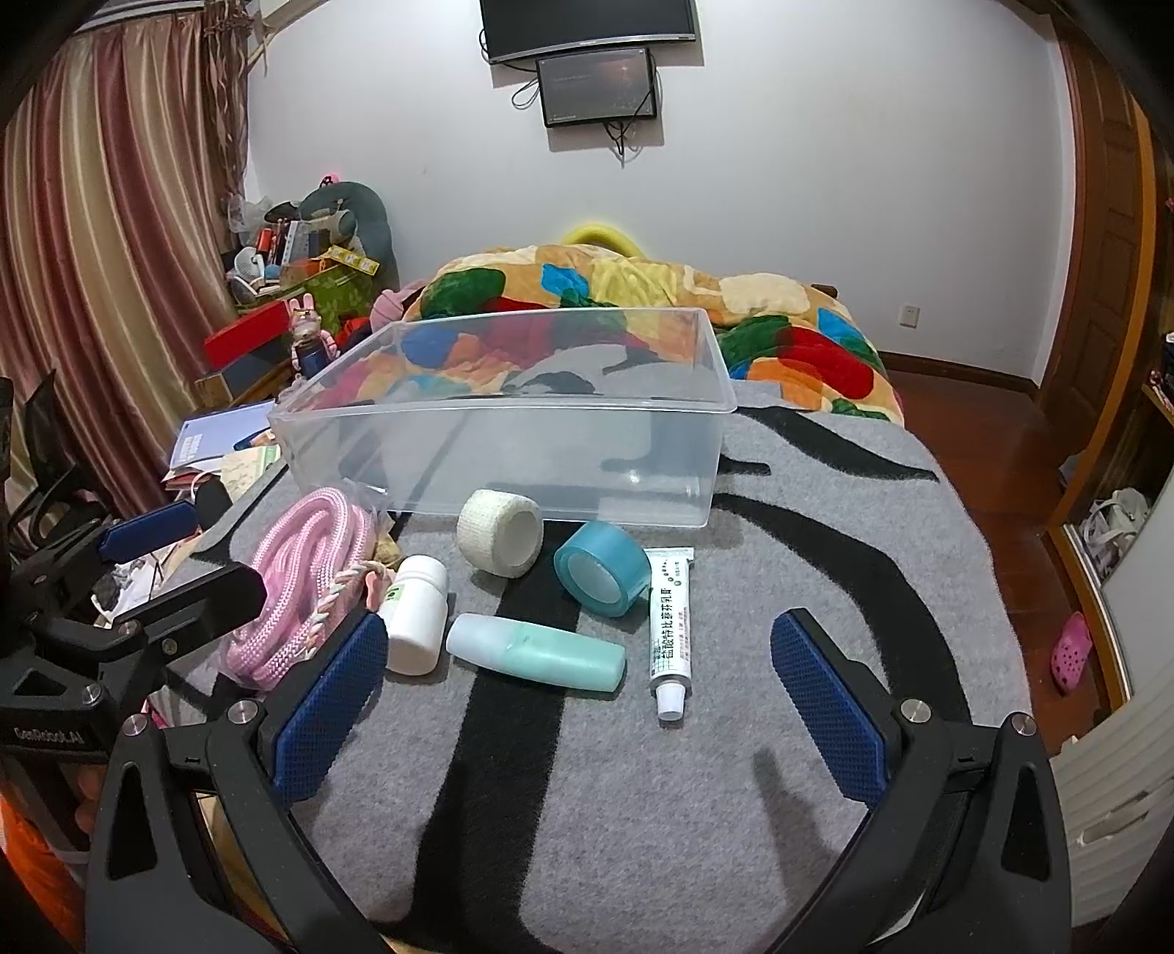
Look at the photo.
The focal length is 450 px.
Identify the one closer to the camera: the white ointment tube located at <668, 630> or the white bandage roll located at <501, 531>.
The white ointment tube, it seems.
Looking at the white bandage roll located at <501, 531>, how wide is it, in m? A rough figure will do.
I'd put it at 0.04 m.
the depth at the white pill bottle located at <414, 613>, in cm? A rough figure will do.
17 cm or so.
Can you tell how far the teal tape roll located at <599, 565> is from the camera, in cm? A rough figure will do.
About 17 cm from the camera.
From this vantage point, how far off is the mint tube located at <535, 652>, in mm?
It's about 164 mm away.
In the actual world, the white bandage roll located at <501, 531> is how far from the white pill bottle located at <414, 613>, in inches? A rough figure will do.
Looks like 2 in.
